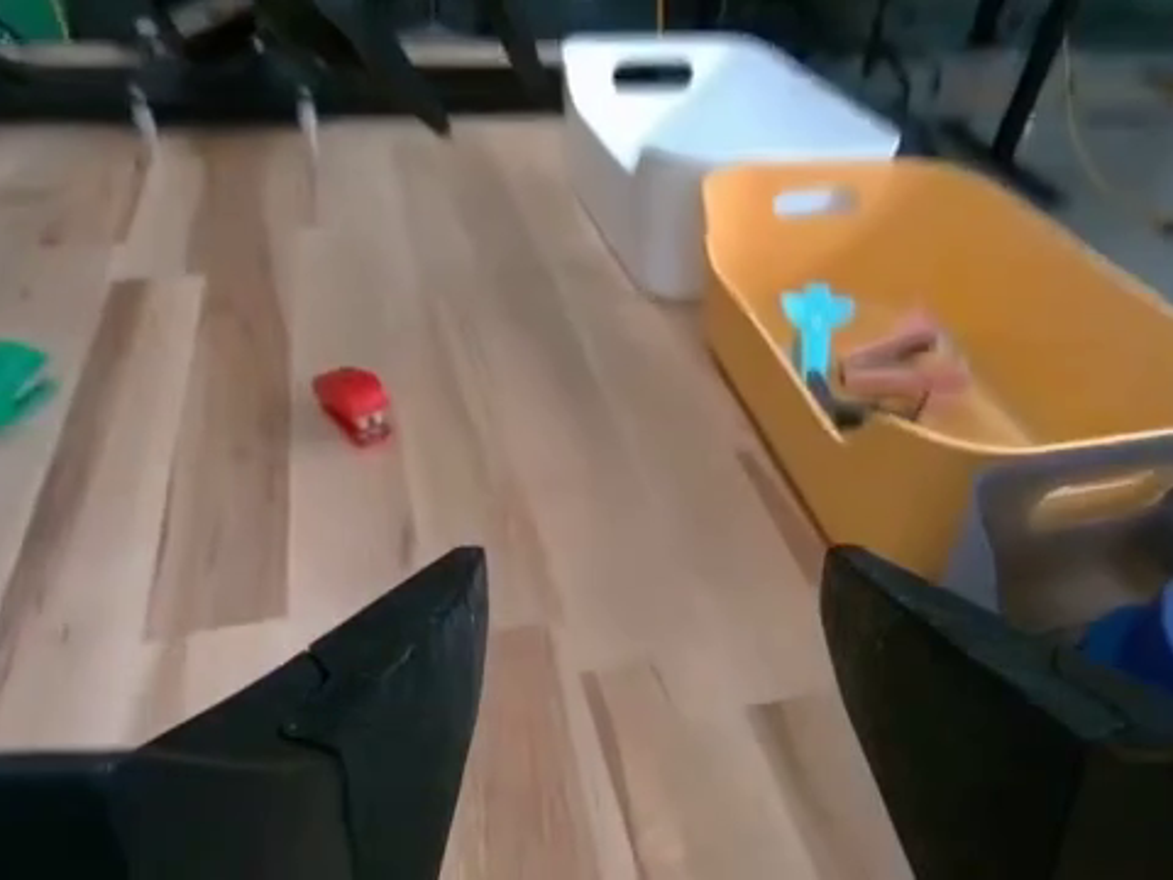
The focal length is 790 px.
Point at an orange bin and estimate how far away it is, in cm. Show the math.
Location: (1110, 389)
Opposite edges: (706, 213), (1131, 514)
Size in pixels = √((1131 − 706)² + (514 − 213)²) = 521 px
True size ≈ 20.8 cm
Distance from the camera = focal length × true size ÷ size in pixels = 790 × 20.8 ÷ 521 = 31.5 cm
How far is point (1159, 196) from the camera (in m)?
2.834
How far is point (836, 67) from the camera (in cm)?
354.4
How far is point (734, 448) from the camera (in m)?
0.335
